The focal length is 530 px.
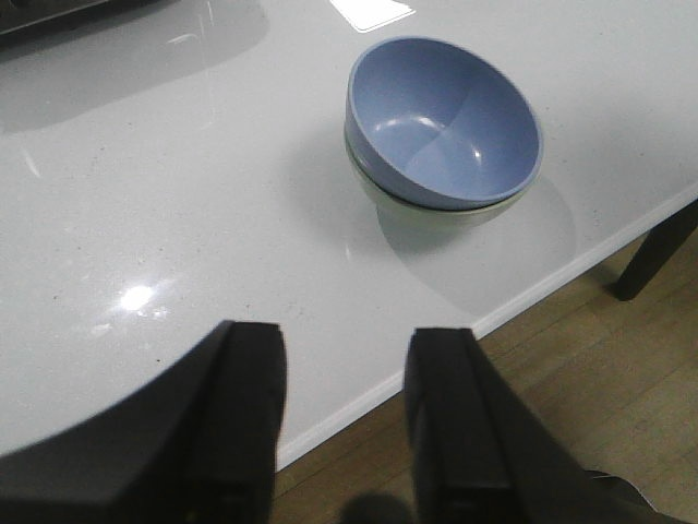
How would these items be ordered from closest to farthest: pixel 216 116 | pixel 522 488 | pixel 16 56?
pixel 522 488 < pixel 216 116 < pixel 16 56

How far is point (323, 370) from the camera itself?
33.0 centimetres

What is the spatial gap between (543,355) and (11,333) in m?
1.01

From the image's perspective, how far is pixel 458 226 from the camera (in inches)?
13.04

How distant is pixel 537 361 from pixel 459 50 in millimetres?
887

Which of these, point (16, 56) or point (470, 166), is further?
point (16, 56)

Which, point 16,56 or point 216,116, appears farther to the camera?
point 16,56

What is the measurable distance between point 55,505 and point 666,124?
0.50 meters

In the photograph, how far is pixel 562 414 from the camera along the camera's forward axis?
41.73 inches

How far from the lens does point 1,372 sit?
327mm

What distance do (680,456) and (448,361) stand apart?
3.870 ft

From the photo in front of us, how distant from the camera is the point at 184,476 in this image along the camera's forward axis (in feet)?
0.25

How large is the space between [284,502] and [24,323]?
27.49 inches

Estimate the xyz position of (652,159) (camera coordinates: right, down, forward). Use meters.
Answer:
(0.237, -0.061, 0.422)

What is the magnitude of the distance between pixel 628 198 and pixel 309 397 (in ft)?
0.91

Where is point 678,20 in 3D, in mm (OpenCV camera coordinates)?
(313, -207, 512)

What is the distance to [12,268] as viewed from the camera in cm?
36.4

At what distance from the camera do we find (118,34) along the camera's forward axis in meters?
0.49

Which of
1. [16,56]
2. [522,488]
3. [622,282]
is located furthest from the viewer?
[622,282]

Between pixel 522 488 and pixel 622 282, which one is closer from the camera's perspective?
pixel 522 488

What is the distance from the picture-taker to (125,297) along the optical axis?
355mm

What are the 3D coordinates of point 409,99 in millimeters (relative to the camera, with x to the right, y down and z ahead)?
(44, -103, 399)

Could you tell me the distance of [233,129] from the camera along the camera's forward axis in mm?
433
